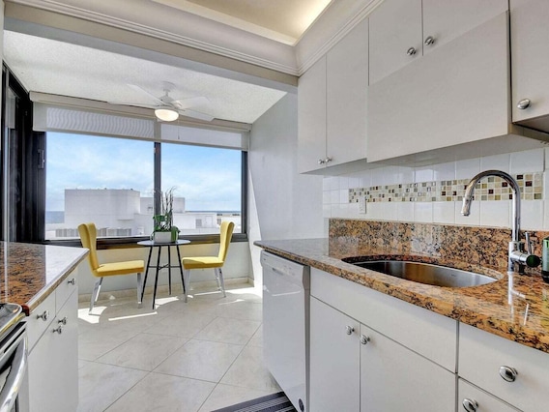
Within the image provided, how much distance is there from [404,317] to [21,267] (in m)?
1.45

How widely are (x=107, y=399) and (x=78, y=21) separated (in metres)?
2.19

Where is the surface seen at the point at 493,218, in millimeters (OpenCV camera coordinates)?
(935, 52, 1196)

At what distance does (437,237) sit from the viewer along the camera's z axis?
4.62 feet

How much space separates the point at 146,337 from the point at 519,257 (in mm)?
2643

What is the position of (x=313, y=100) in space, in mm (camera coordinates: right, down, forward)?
(275, -743, 1977)

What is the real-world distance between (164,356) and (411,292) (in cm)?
202

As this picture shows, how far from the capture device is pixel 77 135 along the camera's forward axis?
3.47 m

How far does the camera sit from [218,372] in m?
1.92

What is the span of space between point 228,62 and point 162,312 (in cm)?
256

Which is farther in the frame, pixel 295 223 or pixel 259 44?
pixel 295 223

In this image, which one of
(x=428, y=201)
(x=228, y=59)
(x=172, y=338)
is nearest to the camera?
(x=428, y=201)

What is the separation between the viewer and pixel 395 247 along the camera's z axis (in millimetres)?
1632

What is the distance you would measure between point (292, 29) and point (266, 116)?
1.59m

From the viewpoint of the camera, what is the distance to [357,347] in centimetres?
104

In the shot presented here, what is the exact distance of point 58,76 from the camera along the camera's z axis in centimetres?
274

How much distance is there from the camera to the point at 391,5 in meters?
1.31

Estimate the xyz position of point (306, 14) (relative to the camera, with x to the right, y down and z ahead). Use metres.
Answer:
(0.23, -1.36, 2.00)

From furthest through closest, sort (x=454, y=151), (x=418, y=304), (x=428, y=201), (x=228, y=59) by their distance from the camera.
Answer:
(x=228, y=59) > (x=428, y=201) > (x=454, y=151) > (x=418, y=304)

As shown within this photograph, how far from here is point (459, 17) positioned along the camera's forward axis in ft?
3.36

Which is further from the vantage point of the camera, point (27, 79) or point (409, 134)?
point (27, 79)

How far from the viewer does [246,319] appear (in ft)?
9.34
